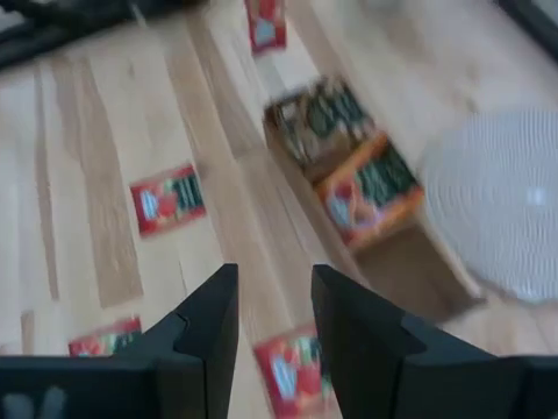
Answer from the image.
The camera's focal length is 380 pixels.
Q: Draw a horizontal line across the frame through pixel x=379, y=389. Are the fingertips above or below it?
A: Above.
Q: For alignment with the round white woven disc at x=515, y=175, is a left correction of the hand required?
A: Nope.
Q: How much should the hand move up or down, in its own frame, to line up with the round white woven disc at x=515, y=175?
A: Down by 0.035 m.
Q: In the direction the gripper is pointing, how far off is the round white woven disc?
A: 0.247 m.
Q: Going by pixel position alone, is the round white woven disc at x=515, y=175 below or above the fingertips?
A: Above.
